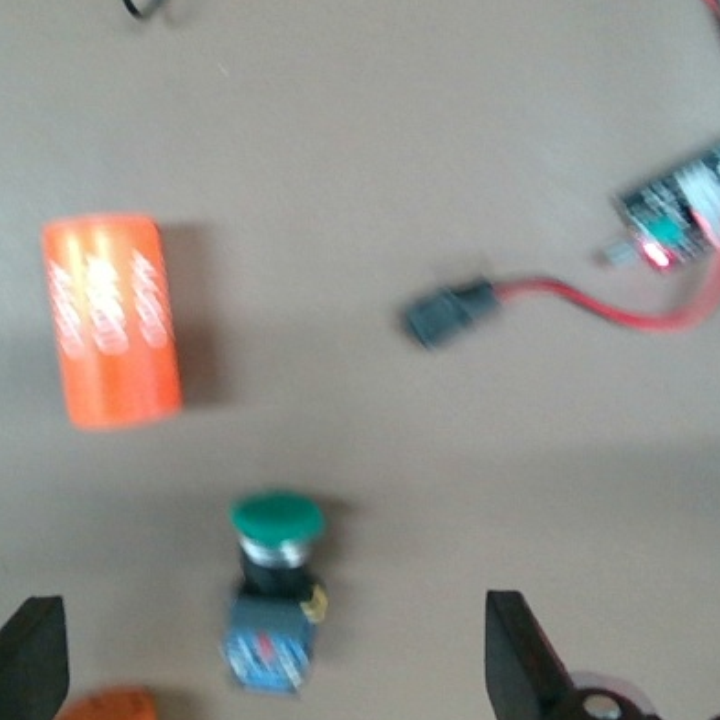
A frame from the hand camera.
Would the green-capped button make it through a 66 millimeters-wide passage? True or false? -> true
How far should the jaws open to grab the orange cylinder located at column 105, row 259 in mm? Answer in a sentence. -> Measured across, the orange cylinder located at column 105, row 259 comes to 45 millimeters.
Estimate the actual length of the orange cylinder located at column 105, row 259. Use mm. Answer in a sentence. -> The actual length of the orange cylinder located at column 105, row 259 is close to 82 millimeters.
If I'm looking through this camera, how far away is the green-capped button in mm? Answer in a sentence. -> The green-capped button has a depth from the camera of 295 millimeters.
